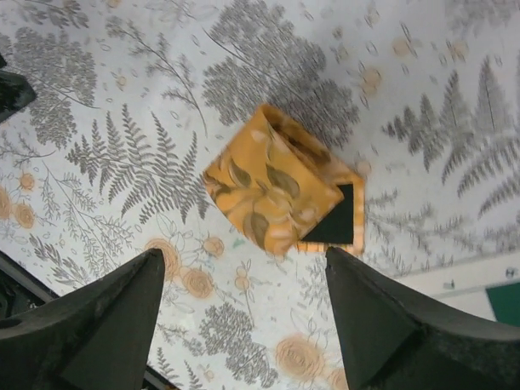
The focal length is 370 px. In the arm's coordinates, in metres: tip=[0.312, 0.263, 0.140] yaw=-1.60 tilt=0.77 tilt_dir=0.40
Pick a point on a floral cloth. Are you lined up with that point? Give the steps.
Floral cloth: at (273, 174)
Spot straight below the gripper: (295, 214)
Gap right in the image: about -0.013 m
Gap up in the image: about 0.024 m
Image right, in the arm's axes = (cos(yaw), sin(yaw)) = (cos(-1.60), sin(-1.60)) = (-0.029, -1.000)
Image up, in the arm's axes = (-sin(yaw), cos(yaw)) = (1.000, -0.029)
Move = gap right * image right + gap up * image up = -0.013 * (-0.029, -1.000) + 0.024 * (1.000, -0.029) = (0.024, 0.012) m
New position = tip + move = (0.312, 0.263) + (0.024, 0.012) = (0.336, 0.275) m
Length of the move = sqrt(0.024^2 + 0.012^2) = 0.027 m
Lined up (within 0.02 m)? 0.027 >= 0.02, so no
